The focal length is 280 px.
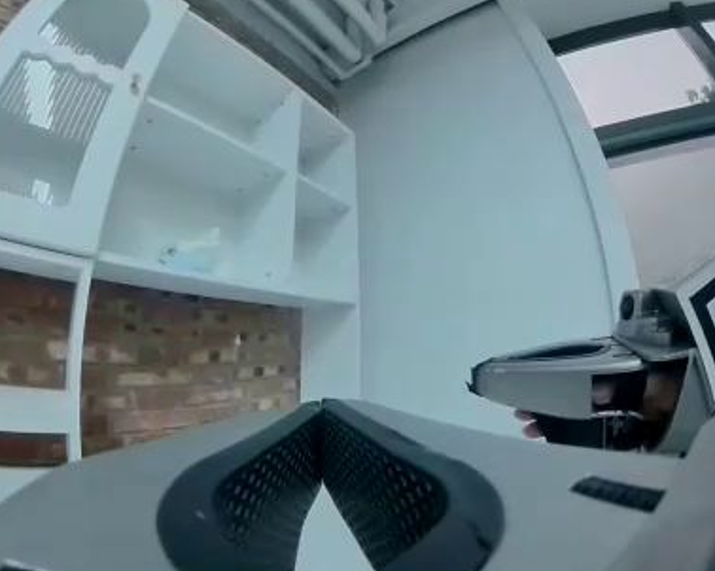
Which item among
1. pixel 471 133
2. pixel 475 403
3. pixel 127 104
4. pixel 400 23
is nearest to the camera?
pixel 127 104

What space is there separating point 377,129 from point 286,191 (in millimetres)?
846

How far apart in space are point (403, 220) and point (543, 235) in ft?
1.713

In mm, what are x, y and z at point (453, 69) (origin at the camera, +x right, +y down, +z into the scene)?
(474, -1000, 1107)

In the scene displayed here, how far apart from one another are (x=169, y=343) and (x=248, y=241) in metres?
0.360

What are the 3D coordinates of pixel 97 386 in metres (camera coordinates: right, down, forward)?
(-0.605, 0.258, 0.506)

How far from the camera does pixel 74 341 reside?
0.293 m

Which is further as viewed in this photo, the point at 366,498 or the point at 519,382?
the point at 519,382

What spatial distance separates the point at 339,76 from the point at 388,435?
172.0 centimetres

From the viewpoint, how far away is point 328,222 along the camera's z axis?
3.141ft

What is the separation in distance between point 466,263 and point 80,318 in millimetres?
1045

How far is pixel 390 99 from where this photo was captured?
1277mm

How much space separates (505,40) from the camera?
975 millimetres

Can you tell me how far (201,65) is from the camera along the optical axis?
59.0 cm

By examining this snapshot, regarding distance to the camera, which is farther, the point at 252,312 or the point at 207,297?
the point at 252,312

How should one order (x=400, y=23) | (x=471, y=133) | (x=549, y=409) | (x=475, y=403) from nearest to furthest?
(x=549, y=409) → (x=475, y=403) → (x=471, y=133) → (x=400, y=23)

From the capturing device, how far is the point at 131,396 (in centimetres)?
57.3

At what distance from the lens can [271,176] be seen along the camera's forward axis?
704mm

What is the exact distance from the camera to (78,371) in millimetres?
294

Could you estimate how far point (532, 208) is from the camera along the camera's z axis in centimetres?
88.9

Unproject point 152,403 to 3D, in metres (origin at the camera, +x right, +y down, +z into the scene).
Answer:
(-0.526, 0.324, 0.616)

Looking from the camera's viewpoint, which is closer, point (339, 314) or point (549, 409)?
point (549, 409)

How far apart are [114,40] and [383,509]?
748 mm
